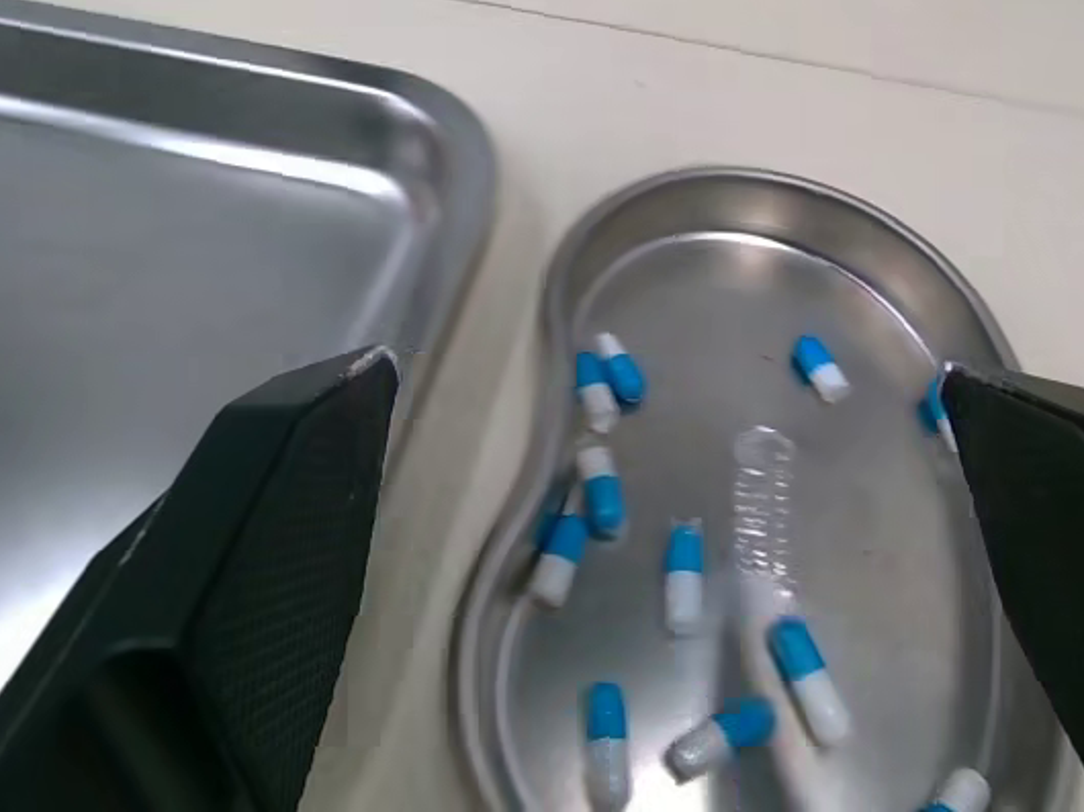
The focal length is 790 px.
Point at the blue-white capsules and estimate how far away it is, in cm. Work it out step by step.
Location: (682, 573)
Endpoints: (684, 524), (684, 635)
Size in pixels = 635 - 524 = 111 px
True size: about 2.3 cm
Distance from the camera = focal length * true size / size in pixels = 790 * 2.3 / 111 = 16.4 cm
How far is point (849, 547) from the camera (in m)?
0.181
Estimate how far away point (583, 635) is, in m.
0.158
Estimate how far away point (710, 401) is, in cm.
19.9
